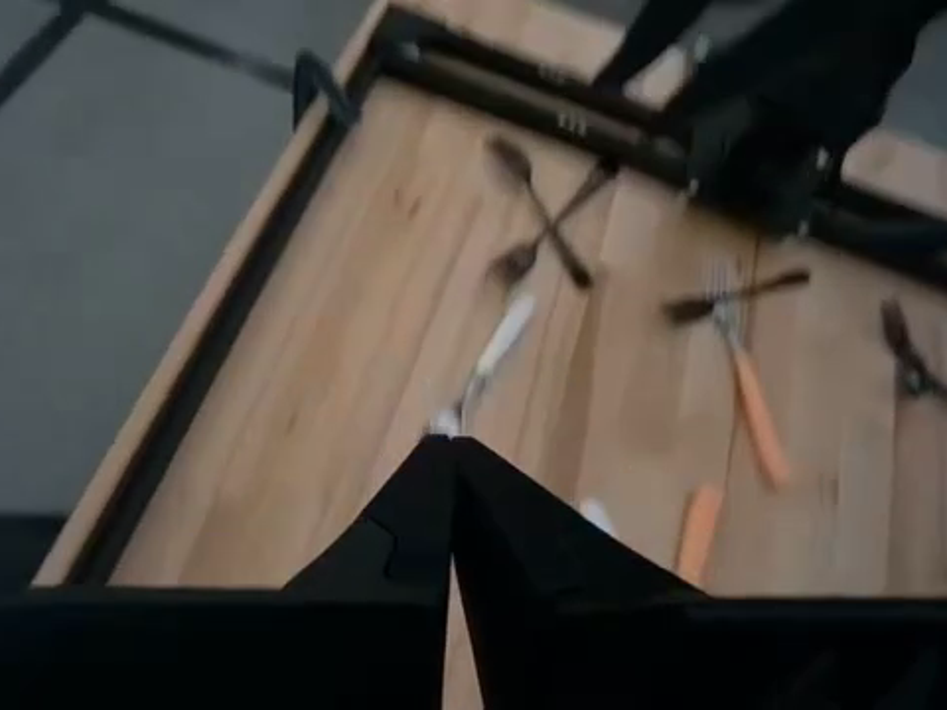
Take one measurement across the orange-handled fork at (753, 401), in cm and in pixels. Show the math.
Real span ≈ 19.2 cm
Edges: (715, 272), (779, 486)
Apparent span = sqrt((779 - 715)^2 + (486 - 272)^2) = 223 px
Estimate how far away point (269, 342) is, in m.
0.481
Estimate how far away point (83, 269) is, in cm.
139.4
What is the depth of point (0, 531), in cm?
71.4
